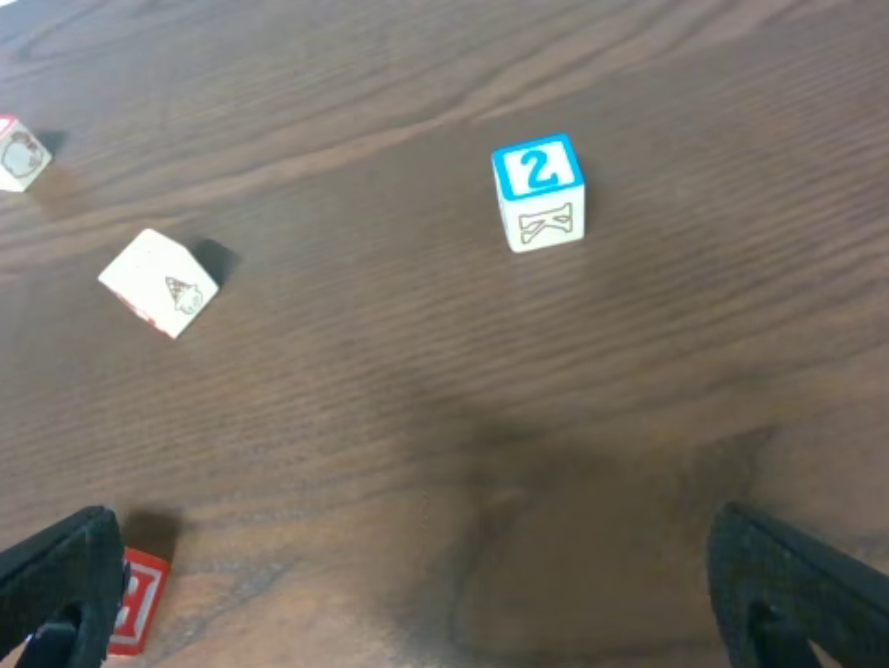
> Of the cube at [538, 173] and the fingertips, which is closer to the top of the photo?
The cube at [538, 173] is closer to the top edge than the fingertips.
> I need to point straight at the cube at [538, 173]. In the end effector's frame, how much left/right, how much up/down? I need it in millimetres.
It's 47mm to the right and 32mm up in the gripper's frame.
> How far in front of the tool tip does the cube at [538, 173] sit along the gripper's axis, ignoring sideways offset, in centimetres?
Roughly 15.5cm.
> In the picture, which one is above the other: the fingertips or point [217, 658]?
The fingertips appear above point [217, 658] in the picture.
